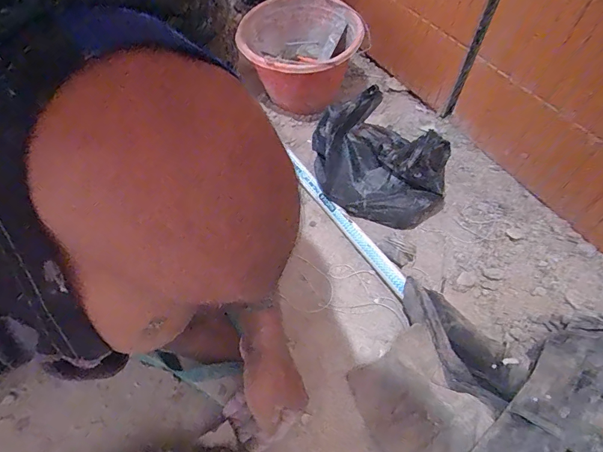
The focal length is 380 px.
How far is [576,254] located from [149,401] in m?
0.67

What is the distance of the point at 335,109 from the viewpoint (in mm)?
628

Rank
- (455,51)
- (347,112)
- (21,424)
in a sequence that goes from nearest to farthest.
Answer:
(21,424)
(347,112)
(455,51)

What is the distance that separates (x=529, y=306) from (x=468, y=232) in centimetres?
14.4

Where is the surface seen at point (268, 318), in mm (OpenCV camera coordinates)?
(-33, 92, 376)

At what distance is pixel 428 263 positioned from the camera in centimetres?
59.8

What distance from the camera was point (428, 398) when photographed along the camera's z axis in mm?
434

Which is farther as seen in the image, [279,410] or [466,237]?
[466,237]

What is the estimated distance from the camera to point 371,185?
621mm

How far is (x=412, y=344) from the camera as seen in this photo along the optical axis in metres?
0.47

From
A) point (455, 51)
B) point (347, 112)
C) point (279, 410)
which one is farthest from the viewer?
point (455, 51)

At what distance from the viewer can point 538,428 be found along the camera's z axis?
374 mm

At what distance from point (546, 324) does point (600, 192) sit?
23.2cm

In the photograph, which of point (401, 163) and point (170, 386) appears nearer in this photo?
point (170, 386)

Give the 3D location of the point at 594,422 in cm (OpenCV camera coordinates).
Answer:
(30.6, 20.5, 39.3)

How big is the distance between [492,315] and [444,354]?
0.14 meters

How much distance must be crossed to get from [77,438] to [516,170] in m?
0.79

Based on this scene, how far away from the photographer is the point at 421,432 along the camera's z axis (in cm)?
42.8

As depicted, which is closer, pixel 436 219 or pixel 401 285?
pixel 401 285

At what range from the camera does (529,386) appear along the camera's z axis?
0.41m

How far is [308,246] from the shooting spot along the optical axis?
0.61m

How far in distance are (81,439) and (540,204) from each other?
774mm

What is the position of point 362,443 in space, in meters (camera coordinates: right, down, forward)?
(0.074, 0.262, 0.454)
